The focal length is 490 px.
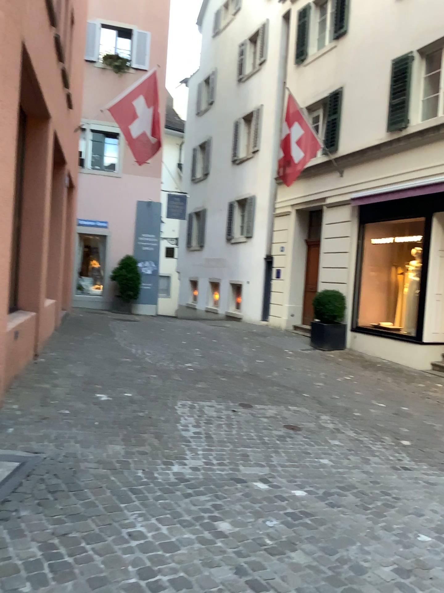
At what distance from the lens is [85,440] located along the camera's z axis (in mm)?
3760

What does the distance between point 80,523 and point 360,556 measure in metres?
1.48

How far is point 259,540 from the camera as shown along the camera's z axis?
2.61 metres

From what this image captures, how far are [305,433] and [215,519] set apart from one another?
231 centimetres

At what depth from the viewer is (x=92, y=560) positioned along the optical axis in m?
2.21

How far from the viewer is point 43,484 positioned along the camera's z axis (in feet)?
9.50

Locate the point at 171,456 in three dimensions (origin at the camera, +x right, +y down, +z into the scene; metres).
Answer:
(-0.38, 1.25, 3.70)

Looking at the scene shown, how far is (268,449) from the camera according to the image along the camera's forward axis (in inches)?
167

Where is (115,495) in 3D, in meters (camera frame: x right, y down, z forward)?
(-0.61, 1.19, 2.86)

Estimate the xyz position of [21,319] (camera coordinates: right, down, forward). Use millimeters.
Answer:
(-1765, 261, 4344)

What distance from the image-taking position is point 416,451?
15.9ft

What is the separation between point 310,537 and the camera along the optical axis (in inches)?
108

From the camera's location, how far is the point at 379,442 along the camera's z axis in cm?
497

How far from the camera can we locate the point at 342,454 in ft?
14.4
